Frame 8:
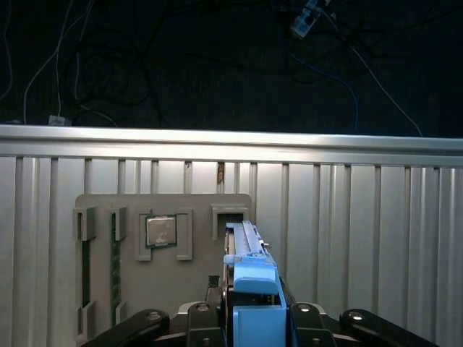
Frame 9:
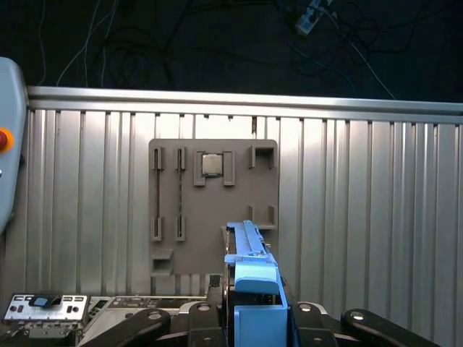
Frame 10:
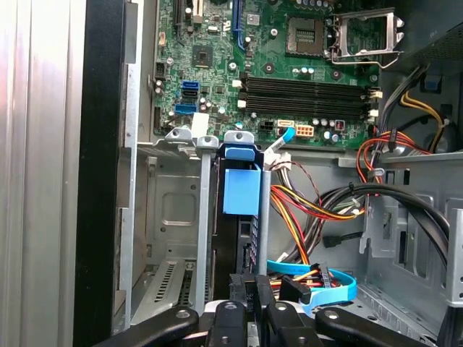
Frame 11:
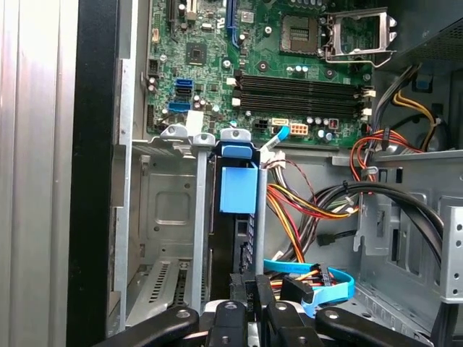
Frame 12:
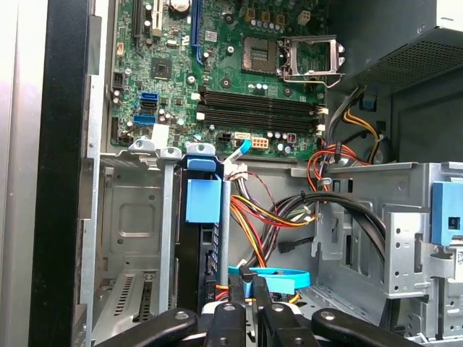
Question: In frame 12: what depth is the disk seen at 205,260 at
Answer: roughly 7.0 in

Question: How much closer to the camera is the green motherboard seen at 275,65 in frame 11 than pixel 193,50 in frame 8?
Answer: 33.5 in

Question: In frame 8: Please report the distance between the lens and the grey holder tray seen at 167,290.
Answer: roughly 13.3 in

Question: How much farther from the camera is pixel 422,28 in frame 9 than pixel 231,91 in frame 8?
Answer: 7.0 in

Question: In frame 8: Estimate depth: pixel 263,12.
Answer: roughly 46.1 in

